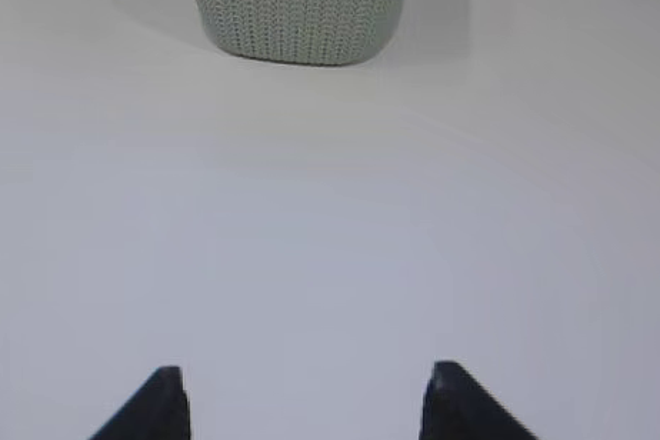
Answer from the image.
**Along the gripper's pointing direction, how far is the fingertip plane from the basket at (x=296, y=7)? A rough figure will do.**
Close to 38 cm.

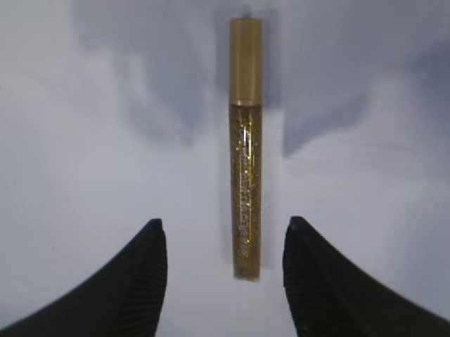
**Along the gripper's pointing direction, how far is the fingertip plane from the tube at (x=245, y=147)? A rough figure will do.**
Close to 4 cm.

